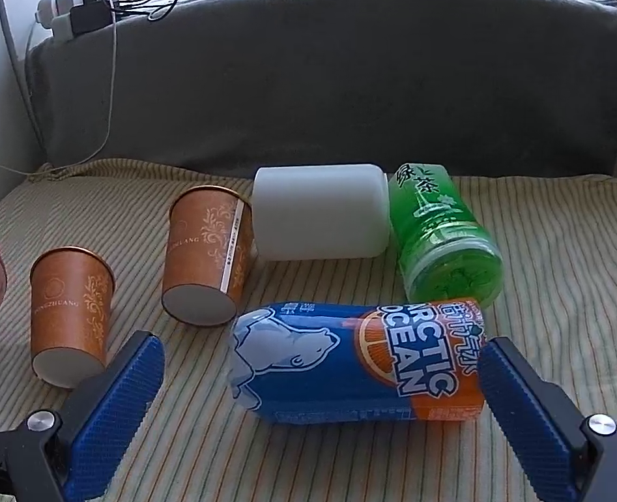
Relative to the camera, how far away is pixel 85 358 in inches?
8.62

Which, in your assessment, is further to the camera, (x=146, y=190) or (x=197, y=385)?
(x=146, y=190)

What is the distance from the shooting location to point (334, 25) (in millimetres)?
362

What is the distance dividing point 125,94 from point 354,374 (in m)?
0.457

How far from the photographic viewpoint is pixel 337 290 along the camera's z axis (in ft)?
0.964

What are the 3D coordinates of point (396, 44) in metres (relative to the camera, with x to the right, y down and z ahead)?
(0.089, -0.207, 0.360)

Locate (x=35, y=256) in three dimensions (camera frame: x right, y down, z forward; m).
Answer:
(-0.301, 0.011, 0.368)

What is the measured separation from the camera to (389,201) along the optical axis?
29.0cm

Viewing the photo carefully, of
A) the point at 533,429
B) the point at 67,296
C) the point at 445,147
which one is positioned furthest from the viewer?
the point at 445,147

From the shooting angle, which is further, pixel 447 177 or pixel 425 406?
pixel 447 177

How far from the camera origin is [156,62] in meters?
0.419

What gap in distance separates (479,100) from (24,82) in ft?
2.241

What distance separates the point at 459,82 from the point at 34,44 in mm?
634

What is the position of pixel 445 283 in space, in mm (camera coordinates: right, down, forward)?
(82, 20, 230)

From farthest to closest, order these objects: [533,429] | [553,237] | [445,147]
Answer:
[445,147] → [553,237] → [533,429]

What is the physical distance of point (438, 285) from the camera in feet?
0.759

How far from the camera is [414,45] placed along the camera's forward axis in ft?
1.170

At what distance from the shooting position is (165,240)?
14.37 inches

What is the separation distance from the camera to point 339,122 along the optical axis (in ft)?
1.396

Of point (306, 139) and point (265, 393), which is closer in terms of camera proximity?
point (265, 393)

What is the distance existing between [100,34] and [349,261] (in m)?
0.432

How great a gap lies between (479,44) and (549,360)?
304 mm

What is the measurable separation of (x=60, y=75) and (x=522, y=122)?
615 mm
